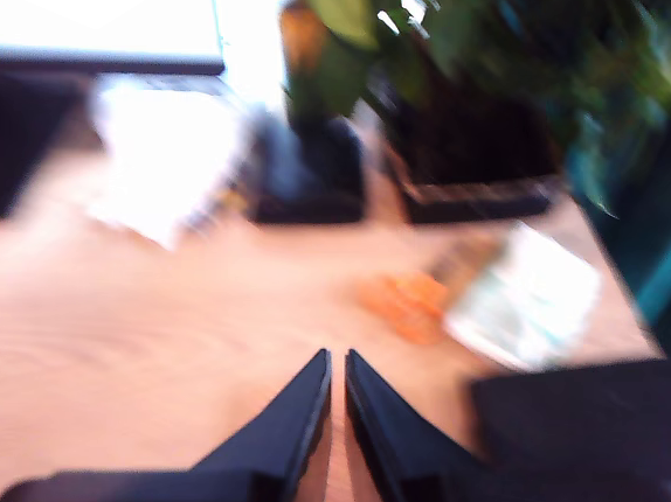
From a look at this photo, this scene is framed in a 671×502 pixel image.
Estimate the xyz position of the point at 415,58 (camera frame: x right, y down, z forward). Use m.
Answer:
(0.053, -0.127, 0.353)

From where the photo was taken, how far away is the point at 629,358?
314 millimetres

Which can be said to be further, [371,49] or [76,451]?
[371,49]

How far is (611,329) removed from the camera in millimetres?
361

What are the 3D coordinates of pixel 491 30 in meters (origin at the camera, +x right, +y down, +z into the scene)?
(0.097, -0.137, 0.334)

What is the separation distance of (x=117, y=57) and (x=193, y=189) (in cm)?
10.5

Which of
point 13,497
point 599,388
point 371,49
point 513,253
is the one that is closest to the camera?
point 13,497

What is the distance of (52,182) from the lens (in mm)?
454

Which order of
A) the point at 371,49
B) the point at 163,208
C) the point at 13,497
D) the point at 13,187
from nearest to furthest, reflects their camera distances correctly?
the point at 13,497 < the point at 371,49 < the point at 163,208 < the point at 13,187

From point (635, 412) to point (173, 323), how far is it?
0.287 m

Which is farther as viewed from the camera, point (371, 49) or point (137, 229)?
point (137, 229)

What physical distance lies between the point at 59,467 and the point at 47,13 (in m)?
0.274

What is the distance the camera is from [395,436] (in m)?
0.088

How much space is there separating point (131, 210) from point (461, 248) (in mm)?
259

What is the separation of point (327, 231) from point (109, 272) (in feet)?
0.547

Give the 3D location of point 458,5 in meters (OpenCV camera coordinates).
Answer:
(0.065, -0.130, 0.283)

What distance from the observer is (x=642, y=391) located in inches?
12.00

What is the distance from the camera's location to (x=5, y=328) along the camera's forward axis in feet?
1.180

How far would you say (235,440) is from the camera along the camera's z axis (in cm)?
8.7

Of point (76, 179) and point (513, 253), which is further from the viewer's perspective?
point (76, 179)

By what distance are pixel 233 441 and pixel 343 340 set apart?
0.272m

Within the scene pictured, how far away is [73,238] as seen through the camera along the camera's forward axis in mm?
414

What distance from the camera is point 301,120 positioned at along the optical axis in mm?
471
